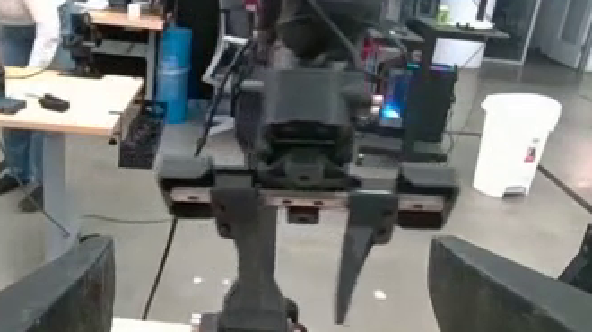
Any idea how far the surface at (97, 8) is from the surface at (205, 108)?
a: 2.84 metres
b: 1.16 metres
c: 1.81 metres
b
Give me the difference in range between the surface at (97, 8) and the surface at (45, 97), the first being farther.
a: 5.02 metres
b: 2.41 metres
b
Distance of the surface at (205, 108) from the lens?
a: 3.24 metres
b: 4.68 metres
b
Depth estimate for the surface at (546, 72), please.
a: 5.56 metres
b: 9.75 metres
a
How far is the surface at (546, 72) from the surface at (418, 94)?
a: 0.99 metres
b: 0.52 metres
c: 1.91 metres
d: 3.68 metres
c
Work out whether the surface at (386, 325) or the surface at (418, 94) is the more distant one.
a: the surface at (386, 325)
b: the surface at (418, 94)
b
